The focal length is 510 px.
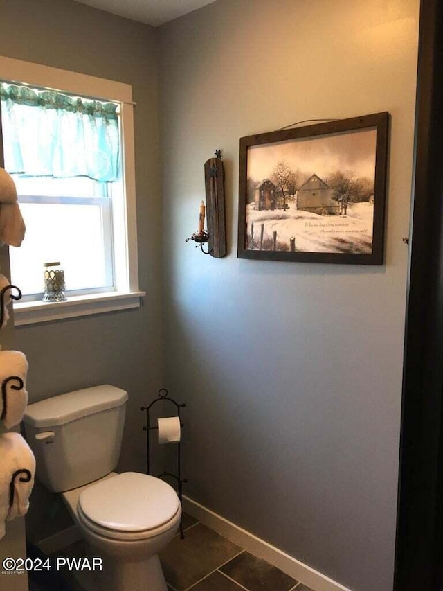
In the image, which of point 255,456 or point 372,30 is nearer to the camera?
point 372,30

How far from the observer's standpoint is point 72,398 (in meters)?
2.24

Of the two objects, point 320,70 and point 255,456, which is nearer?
point 320,70

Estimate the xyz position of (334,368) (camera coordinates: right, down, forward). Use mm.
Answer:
(443, 284, 1985)

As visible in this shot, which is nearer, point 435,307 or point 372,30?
point 435,307

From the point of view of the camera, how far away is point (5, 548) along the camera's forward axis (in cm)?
126

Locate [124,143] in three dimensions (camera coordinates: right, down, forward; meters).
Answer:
(-0.47, -0.73, 2.45)

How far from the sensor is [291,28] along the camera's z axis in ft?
6.47

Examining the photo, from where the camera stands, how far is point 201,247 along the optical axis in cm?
244

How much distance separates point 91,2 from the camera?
223 cm

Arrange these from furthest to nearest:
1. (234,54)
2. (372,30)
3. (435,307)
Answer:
(234,54) → (372,30) → (435,307)

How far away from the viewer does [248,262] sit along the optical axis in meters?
2.25

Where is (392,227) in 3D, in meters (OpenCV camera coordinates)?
(0.59, -0.24, 1.76)

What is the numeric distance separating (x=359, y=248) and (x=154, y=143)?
4.19 ft

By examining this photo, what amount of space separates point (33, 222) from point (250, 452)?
4.74ft

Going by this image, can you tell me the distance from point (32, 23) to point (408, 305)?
6.20 feet

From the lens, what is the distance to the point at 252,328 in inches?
89.6

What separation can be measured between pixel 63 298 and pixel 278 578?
1.55 meters

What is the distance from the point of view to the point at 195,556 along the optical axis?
2346mm

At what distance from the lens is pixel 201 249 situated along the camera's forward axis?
245cm

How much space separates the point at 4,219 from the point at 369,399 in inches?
54.9

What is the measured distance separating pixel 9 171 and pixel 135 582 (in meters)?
1.68

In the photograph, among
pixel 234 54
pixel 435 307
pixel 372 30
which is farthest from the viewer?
pixel 234 54
